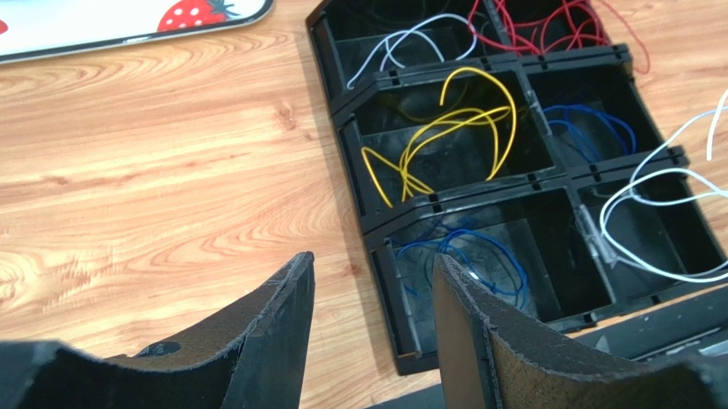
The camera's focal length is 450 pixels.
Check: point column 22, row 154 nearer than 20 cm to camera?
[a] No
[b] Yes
[a] No
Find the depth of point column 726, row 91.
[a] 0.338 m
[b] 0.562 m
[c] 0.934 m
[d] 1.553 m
[b] 0.562 m
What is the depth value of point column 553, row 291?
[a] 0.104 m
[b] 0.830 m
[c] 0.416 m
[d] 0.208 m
[c] 0.416 m
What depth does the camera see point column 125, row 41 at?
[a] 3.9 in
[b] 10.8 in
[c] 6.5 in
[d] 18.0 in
[d] 18.0 in
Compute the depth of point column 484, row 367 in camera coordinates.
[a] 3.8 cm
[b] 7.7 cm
[b] 7.7 cm
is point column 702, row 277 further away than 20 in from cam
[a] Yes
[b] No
[b] No
